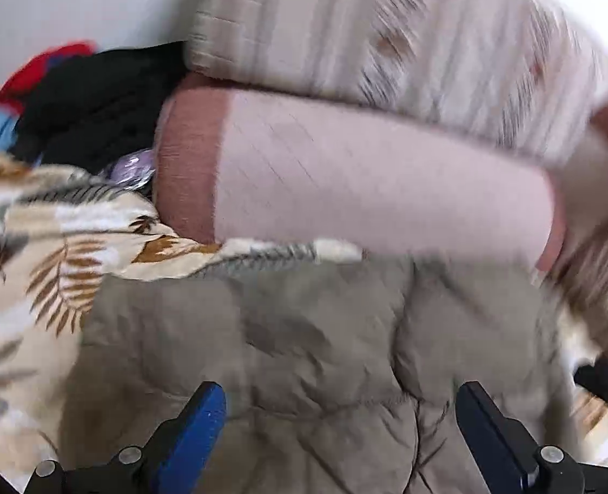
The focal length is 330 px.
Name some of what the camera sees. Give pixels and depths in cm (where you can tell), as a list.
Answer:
- khaki quilted padded garment (322, 420)
- pink cylindrical bolster (371, 187): 46.7 cm
- leaf-patterned cream blanket (20, 269)

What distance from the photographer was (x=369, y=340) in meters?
0.34

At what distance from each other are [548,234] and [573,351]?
0.25 meters

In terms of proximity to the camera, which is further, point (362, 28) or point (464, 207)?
point (464, 207)

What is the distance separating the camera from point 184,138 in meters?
0.43

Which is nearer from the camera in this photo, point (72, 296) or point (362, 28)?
point (72, 296)

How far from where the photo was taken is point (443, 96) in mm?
450

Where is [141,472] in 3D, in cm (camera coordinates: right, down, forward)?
(-4.6, 5.6, 6.5)

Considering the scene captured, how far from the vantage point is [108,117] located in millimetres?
446

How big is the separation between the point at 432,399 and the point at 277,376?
16.8cm

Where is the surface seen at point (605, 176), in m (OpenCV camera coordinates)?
(0.699, -0.207, 0.539)

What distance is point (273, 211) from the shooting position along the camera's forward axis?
46.6cm

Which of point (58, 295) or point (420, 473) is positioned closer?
point (420, 473)

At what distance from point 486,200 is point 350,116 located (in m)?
0.27

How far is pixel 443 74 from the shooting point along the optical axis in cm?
42.7

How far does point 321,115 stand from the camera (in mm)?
449

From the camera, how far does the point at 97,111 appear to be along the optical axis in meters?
0.44

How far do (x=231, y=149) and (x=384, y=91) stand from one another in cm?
22.9
